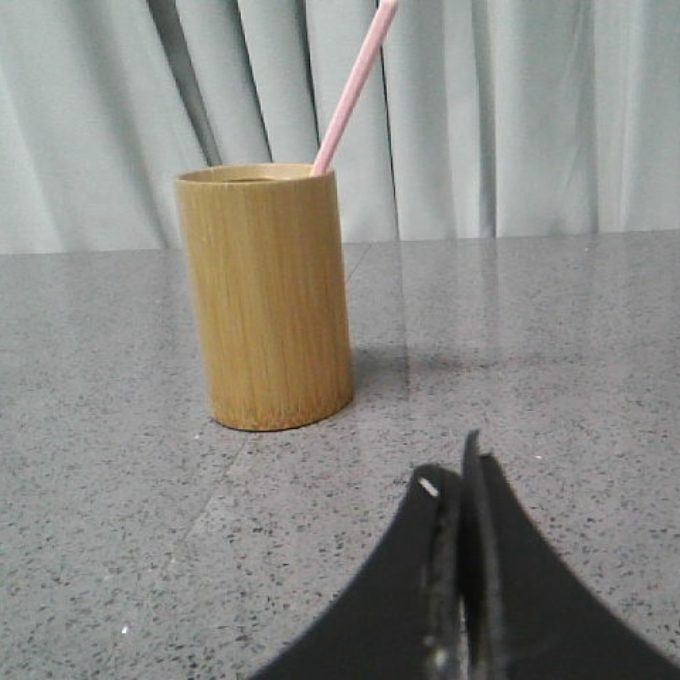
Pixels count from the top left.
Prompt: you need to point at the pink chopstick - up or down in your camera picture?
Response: up

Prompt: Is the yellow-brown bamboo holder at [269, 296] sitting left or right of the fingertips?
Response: left

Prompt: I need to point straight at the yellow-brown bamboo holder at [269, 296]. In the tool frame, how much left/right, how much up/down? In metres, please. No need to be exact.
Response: left: 0.09 metres, down: 0.04 metres

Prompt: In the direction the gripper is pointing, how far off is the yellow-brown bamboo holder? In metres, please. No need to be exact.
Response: about 0.23 metres

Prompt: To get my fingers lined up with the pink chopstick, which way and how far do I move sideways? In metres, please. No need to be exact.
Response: left: 0.05 metres

